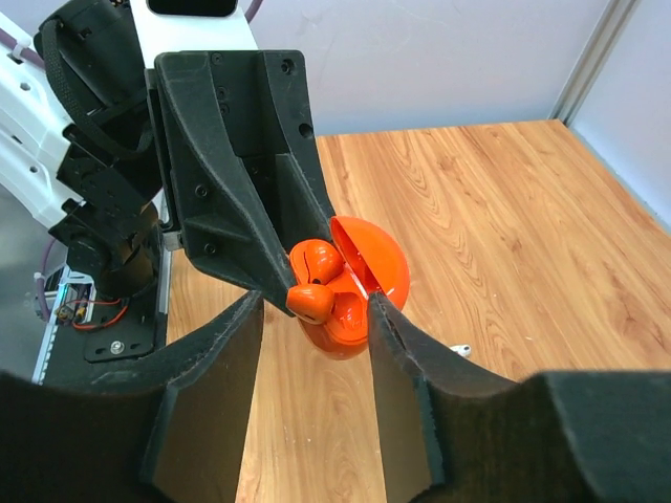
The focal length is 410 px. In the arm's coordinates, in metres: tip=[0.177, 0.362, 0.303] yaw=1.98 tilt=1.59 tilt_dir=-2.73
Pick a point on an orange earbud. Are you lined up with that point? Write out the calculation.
Orange earbud: pixel (308, 301)
Going straight down, the gripper lands at: (314, 302)
Gap right in the image ≈ -0.002 m
Gap up in the image ≈ -0.001 m
Image right, in the arm's axes = (cos(yaw), sin(yaw)) = (cos(1.98), sin(1.98)) = (-0.398, 0.917)
Image up, in the arm's axes = (-sin(yaw), cos(yaw)) = (-0.917, -0.398)
Move = gap right × image right + gap up × image up = -0.002 × (-0.398, 0.917) + (-0.001) × (-0.917, -0.398) = (0.002, -0.001) m
Target = tip + move = (0.177, 0.362) + (0.002, -0.001) = (0.179, 0.361) m
Length of the move = √(0.002² + (-0.001)²) = 0.002 m
Lined up (within 0.02 m)? 0.002 < 0.02, so yes
